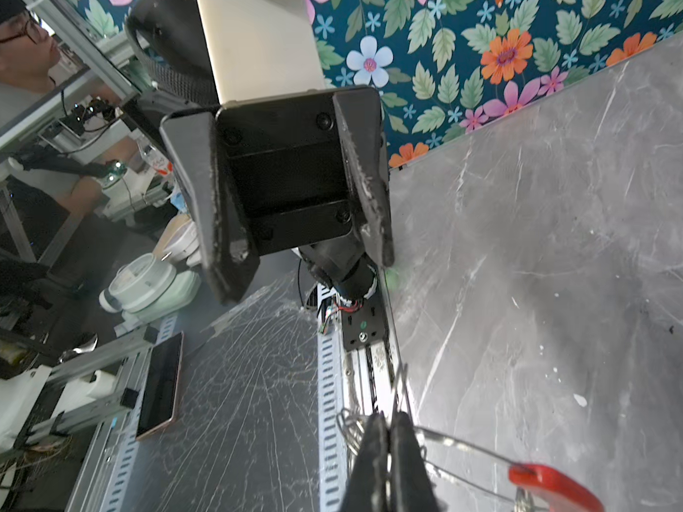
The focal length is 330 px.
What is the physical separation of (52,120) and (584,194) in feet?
3.063

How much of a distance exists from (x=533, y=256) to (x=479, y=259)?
2.97 inches

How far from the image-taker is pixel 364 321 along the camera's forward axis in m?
0.513

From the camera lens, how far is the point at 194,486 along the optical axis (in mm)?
515

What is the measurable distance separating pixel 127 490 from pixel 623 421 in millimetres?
678

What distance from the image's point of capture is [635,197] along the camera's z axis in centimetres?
40.6

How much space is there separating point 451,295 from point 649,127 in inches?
15.64

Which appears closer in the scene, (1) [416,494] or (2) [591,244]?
(1) [416,494]

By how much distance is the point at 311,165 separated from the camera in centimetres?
16.9

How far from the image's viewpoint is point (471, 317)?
44.0 centimetres

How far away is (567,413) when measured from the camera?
332 millimetres

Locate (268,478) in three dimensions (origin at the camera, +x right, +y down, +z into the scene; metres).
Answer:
(-0.090, 0.269, 0.462)

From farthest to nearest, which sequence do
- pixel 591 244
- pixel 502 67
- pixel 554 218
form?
pixel 502 67 → pixel 554 218 → pixel 591 244

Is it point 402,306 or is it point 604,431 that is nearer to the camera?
point 604,431

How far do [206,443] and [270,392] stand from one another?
117mm

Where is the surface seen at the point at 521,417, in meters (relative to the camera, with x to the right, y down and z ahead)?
(0.200, 0.167, 0.353)

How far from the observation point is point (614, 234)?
0.396 metres

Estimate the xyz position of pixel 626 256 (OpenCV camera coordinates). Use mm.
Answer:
(360, 1, 377)

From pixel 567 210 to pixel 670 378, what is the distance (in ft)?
0.763

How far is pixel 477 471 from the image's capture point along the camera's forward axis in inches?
13.77

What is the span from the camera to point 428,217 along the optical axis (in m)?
0.574

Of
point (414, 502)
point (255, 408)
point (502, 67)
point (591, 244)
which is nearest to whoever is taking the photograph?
point (414, 502)

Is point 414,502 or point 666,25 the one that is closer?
point 414,502
